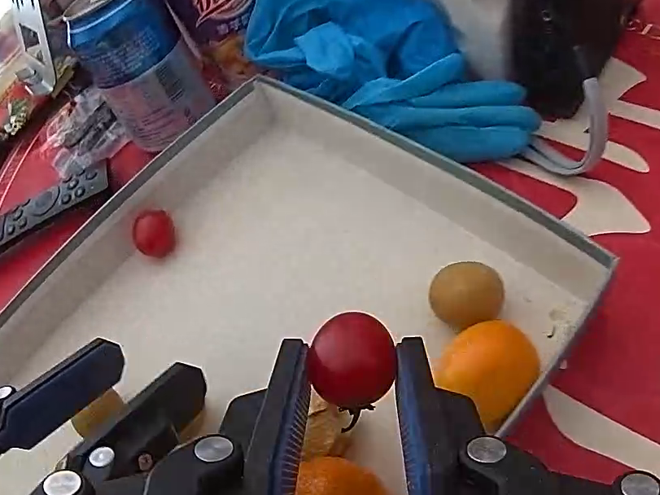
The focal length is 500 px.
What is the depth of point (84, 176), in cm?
30.0
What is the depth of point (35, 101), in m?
0.386
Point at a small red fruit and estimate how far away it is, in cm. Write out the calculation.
Position in the image: (351, 352)
Edges: (319, 394), (385, 328)
Size in pixels = √((385 − 319)² + (394 − 328)²) = 93 px
True size ≈ 2.2 cm
Depth = focal length × true size / size in pixels = 500 × 2.2 / 93 = 11.8 cm
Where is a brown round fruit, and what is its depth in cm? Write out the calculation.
Position in the image: (465, 294)
Edges: (430, 306), (501, 280)
Size in pixels = √((501 − 430)² + (306 − 280)²) = 76 px
True size ≈ 2.7 cm
Depth = focal length × true size / size in pixels = 500 × 2.7 / 76 = 17.8 cm
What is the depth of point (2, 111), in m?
0.389
